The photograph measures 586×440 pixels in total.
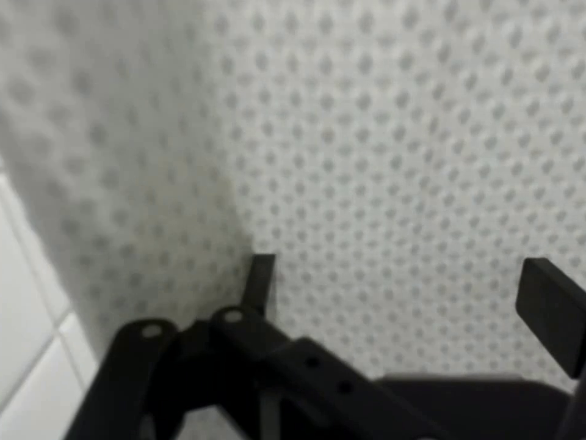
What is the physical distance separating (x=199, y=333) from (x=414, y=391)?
0.179 feet

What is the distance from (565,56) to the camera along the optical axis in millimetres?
140

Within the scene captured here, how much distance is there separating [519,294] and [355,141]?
0.262ft

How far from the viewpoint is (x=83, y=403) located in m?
0.085

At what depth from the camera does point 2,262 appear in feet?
0.642

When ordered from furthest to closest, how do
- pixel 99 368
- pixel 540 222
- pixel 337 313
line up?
pixel 337 313 > pixel 540 222 > pixel 99 368

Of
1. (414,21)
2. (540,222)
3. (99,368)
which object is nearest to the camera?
(99,368)

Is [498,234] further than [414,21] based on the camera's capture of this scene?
Yes

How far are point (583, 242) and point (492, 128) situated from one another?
56mm

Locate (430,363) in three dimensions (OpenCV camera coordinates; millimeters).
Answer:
(57, 60, 185)

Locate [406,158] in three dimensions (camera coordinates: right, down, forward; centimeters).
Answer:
(4.0, -2.2, 15.6)

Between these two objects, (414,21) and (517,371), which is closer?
(414,21)

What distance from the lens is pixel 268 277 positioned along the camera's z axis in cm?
14.0

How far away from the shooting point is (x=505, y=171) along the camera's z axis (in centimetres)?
15.5

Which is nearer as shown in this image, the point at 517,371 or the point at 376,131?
the point at 376,131

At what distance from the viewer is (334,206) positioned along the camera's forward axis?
16.5cm

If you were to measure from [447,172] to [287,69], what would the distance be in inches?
2.60

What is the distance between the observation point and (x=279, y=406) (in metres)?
0.094

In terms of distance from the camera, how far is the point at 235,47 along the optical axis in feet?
0.477

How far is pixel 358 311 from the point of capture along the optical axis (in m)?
0.180

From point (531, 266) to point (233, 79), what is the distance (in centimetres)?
11.8

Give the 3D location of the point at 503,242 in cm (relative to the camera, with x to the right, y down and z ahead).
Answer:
(7.9, 0.8, 16.4)
